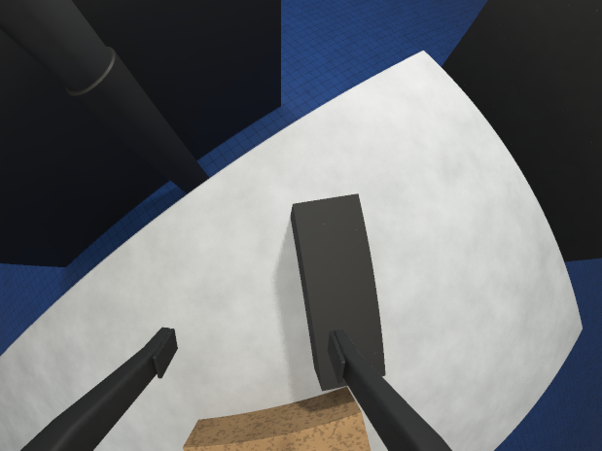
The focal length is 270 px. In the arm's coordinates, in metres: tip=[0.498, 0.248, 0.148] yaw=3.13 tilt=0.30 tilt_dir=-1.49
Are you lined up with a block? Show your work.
Block: pixel (337, 281)
Going straight down, the gripper lands at: (264, 306)
Gap right in the image ≈ 0.057 m
Gap up in the image ≈ 0.026 m
Image right, in the arm's axes = (cos(yaw), sin(yaw)) = (cos(3.13), sin(3.13)) = (-1.000, 0.012)
Image up, in the arm's axes = (-sin(yaw), cos(yaw)) = (-0.012, -1.000)
Move = gap right * image right + gap up * image up = 0.057 * (-1.000, 0.012) + 0.026 * (-0.012, -1.000) = (-0.057, -0.025) m
Target = tip + move = (0.498, 0.248) + (-0.057, -0.025) = (0.441, 0.223) m
Distance to move = sqrt((-0.057)^2 + (-0.025)^2) = 0.062 m
Lined up (within 0.02 m)? 0.062 >= 0.02, so no
